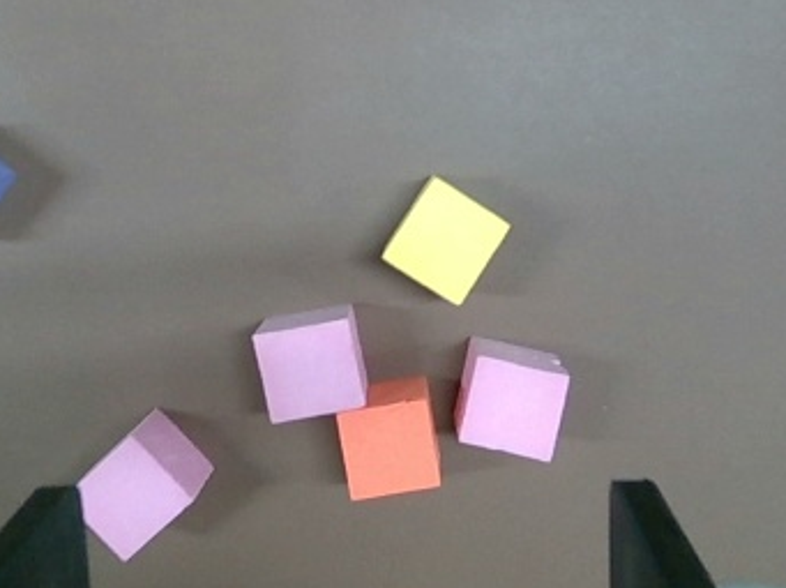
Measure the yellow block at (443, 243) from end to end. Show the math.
Actual size: about 6.2 cm
Edges: (420, 281), (472, 199)
Apparent size = sqrt((472 - 420)^2 + (281 - 199)^2) = 97 px
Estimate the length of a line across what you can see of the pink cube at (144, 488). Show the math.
Actual size: about 5.9 cm
Edges: (109, 452), (171, 517)
Apparent size = sqrt((171 - 109)^2 + (517 - 452)^2) = 90 px
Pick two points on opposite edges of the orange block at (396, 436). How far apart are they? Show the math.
Actual size: about 6.1 cm
Edges: (341, 446), (434, 430)
Apparent size = sqrt((434 - 341)^2 + (446 - 430)^2) = 94 px
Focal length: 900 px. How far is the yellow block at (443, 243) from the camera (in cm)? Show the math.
Depth = focal length * actual size / apparent size = 900 * 6.2 / 97 = 57.5 cm
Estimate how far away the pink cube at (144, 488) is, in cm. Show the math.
Depth = focal length * actual size / apparent size = 900 * 5.9 / 90 = 59.0 cm
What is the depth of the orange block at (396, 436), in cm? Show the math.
Depth = focal length * actual size / apparent size = 900 * 6.1 / 94 = 58.4 cm
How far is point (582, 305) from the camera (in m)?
0.634
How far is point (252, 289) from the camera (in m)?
0.636
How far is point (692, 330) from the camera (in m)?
0.634
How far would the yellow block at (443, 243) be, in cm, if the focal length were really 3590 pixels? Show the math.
Depth = focal length * actual size / apparent size = 3590 * 6.2 / 97 = 229.5 cm
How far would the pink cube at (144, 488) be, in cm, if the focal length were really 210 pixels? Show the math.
Depth = focal length * actual size / apparent size = 210 * 5.9 / 90 = 13.8 cm
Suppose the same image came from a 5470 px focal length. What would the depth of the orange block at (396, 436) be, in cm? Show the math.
Depth = focal length * actual size / apparent size = 5470 * 6.1 / 94 = 355.0 cm
